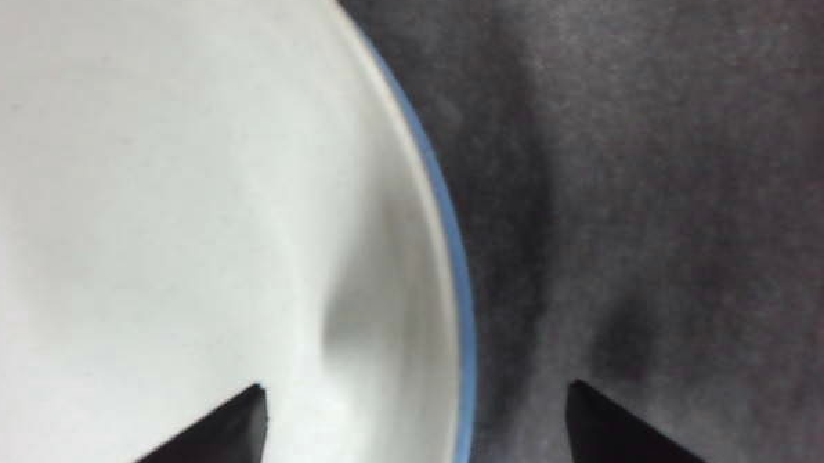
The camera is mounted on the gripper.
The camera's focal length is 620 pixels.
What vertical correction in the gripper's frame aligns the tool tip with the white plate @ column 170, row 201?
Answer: up by 0.026 m
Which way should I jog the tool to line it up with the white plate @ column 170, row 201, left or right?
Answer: left
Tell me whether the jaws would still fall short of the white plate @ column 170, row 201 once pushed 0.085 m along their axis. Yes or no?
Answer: no
